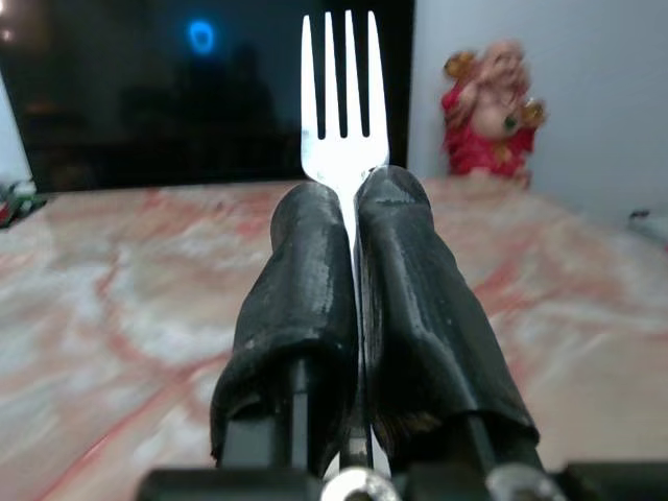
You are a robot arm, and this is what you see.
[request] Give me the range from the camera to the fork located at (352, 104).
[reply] 114 mm.
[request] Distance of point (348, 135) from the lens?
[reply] 113 mm.
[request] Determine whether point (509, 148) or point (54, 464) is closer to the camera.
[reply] Point (54, 464).
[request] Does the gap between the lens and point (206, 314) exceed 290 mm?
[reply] Yes.
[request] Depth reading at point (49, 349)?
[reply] 335 mm.
